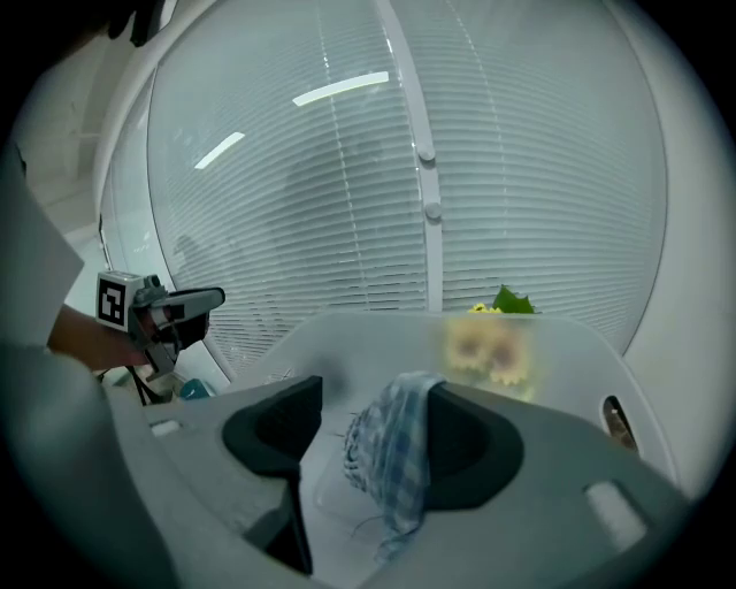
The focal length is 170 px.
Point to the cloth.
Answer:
[391, 460]

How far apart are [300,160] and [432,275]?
40.6 centimetres

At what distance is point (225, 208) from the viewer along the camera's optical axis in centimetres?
40.4

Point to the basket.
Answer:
[576,357]

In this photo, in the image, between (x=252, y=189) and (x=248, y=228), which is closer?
(x=252, y=189)

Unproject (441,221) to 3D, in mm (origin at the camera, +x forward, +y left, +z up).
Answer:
(326, -147, 147)

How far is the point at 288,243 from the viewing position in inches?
16.69

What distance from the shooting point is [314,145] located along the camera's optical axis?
0.311 meters

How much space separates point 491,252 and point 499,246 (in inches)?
0.92

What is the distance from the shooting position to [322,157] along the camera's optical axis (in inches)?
12.67

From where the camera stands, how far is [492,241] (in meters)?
0.328

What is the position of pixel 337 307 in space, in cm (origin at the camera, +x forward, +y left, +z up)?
(48.3, 8.9, -4.1)

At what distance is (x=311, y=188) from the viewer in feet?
1.169

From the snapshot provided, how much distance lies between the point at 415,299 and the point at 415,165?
0.309m

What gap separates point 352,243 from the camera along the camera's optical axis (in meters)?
0.399

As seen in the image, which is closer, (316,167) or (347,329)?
(347,329)

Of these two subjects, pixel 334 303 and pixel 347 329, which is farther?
pixel 334 303

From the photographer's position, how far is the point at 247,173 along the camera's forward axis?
1.156ft

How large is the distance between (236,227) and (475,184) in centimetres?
62.8
